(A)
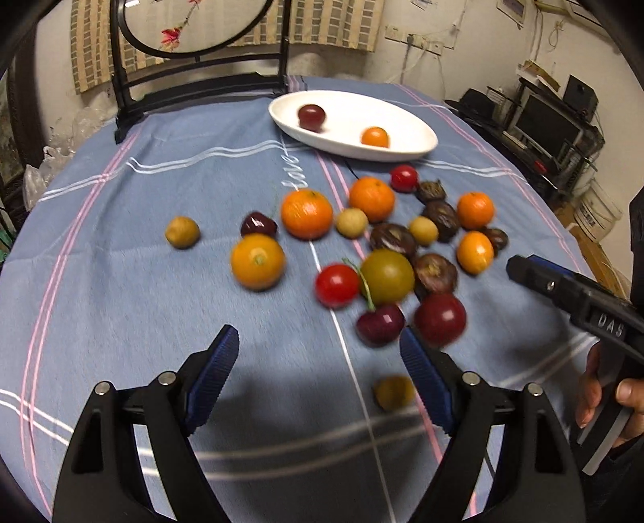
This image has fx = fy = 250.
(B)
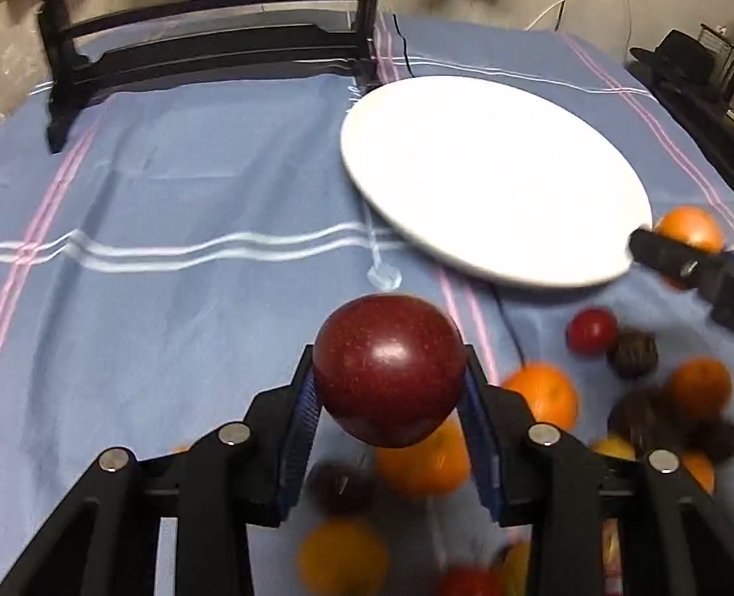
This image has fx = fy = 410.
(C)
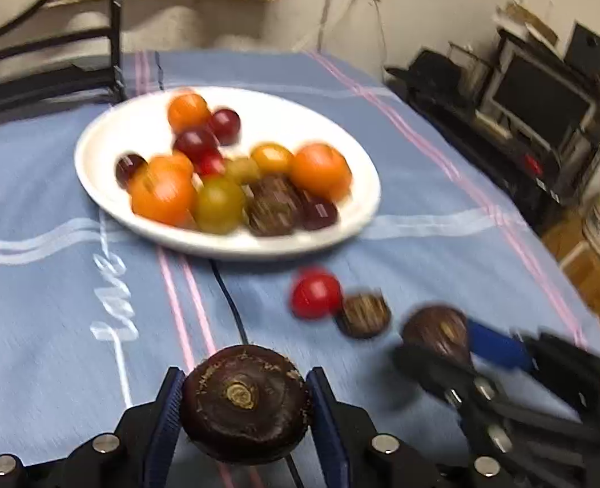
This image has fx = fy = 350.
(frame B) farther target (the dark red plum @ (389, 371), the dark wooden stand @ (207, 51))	dark wooden stand
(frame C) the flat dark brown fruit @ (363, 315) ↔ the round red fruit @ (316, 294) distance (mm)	33
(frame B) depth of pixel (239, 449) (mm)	71
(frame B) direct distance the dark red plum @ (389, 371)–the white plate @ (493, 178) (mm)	265
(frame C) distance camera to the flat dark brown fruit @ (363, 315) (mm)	208
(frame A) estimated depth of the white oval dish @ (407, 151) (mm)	253
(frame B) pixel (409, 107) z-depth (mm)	337
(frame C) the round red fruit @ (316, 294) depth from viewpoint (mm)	203
